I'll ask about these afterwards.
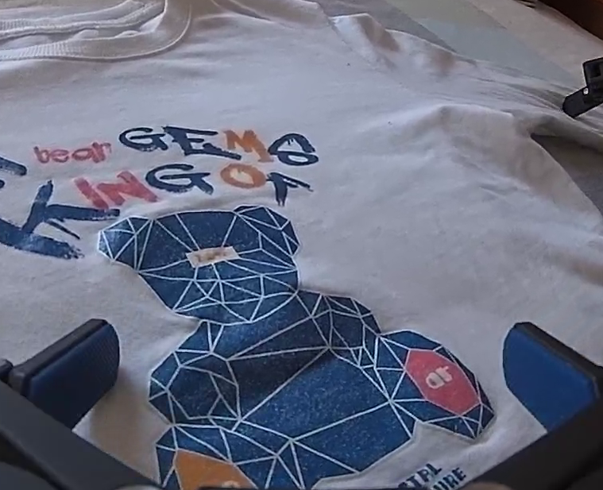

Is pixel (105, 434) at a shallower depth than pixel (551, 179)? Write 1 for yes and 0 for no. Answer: 1
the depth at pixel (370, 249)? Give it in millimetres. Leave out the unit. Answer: 220
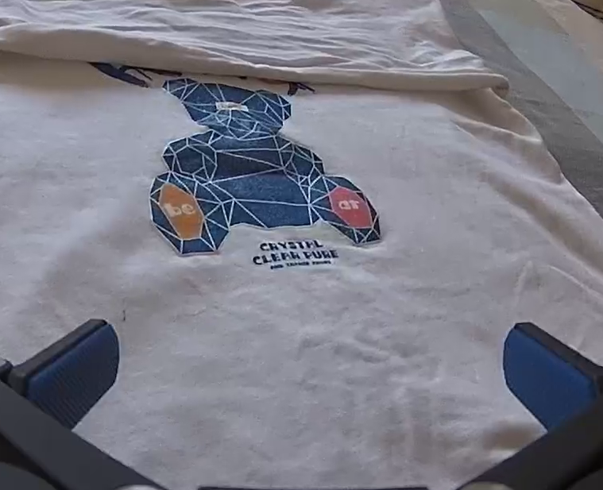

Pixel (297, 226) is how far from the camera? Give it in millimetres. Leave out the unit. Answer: 251
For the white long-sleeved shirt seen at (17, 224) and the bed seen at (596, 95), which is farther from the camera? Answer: bed
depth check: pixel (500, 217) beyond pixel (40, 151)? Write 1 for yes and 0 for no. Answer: 1
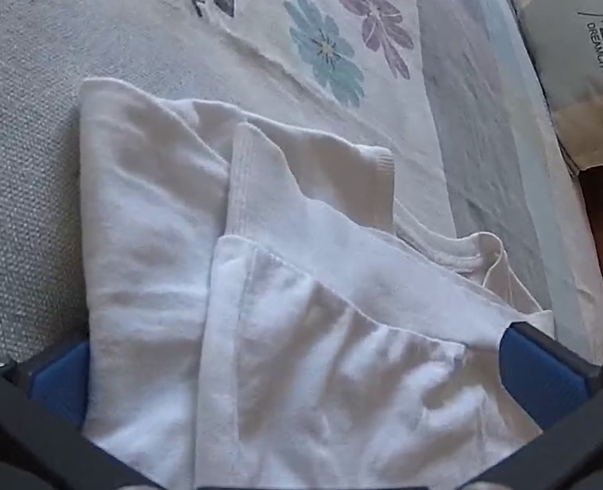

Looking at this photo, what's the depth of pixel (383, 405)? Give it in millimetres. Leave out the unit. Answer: 223
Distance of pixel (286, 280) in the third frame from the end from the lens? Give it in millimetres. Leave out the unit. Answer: 193
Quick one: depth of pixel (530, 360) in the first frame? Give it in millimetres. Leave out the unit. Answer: 132
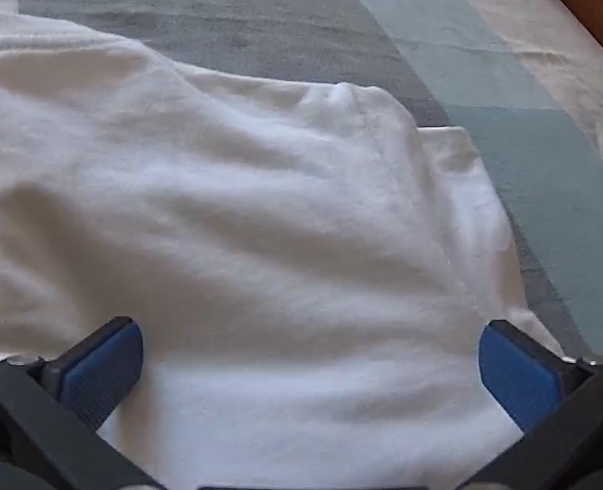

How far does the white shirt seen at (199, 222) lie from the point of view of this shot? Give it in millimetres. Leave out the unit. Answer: 179
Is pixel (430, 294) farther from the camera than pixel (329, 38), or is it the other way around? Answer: pixel (329, 38)
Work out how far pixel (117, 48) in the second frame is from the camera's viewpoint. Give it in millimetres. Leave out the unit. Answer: 285
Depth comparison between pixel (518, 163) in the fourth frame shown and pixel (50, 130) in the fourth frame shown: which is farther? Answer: pixel (518, 163) in the fourth frame shown
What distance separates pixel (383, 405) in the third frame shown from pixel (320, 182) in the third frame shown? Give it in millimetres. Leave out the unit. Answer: 93
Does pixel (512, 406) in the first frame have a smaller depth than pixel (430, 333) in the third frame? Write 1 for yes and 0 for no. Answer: 1
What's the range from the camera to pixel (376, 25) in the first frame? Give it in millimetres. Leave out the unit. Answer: 405
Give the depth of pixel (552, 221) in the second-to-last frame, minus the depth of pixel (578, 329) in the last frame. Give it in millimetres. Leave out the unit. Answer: 394
